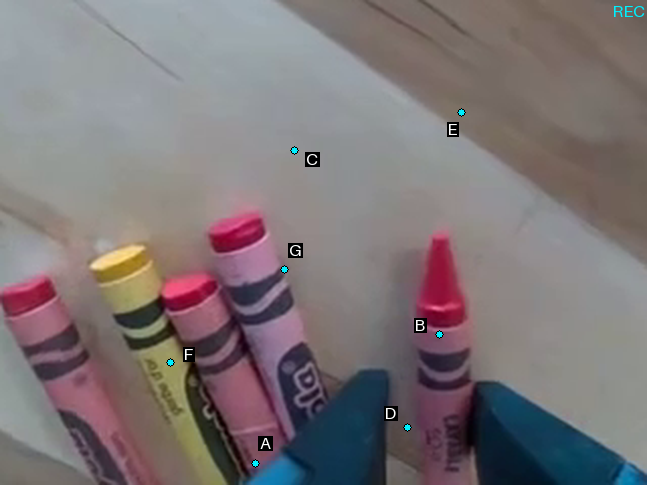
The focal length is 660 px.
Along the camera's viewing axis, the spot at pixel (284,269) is 10.3 cm out.
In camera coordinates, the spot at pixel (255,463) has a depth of 11.1 cm.
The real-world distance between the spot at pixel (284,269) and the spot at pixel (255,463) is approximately 3.5 cm.
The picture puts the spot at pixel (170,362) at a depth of 10.6 cm.
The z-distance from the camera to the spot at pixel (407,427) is 11.0 cm.
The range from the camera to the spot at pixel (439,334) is 9.8 cm.
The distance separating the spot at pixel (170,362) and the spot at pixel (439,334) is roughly 4.3 cm.
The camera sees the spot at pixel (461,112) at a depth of 9.2 cm.
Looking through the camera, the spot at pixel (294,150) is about 9.6 cm away.
